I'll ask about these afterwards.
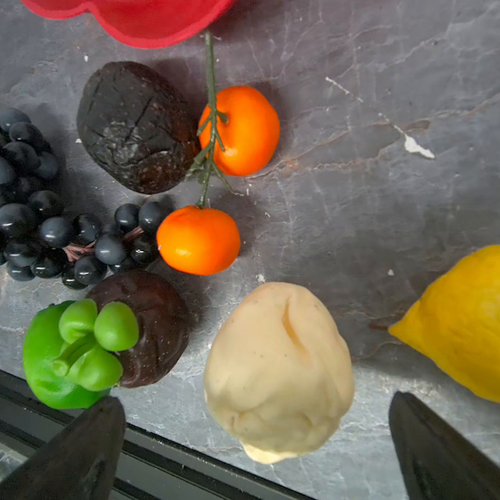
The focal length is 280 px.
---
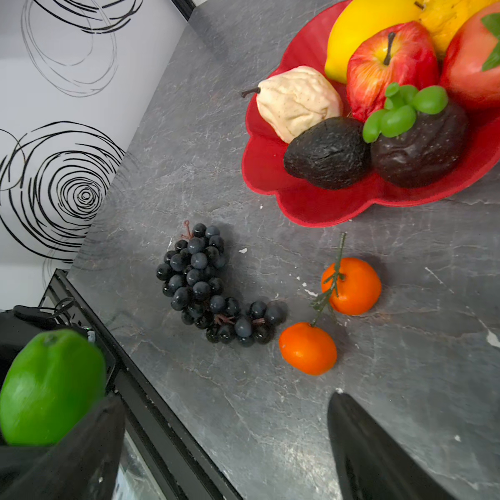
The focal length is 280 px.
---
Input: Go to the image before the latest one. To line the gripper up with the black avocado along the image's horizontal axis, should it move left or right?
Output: left
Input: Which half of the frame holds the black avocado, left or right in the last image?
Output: right
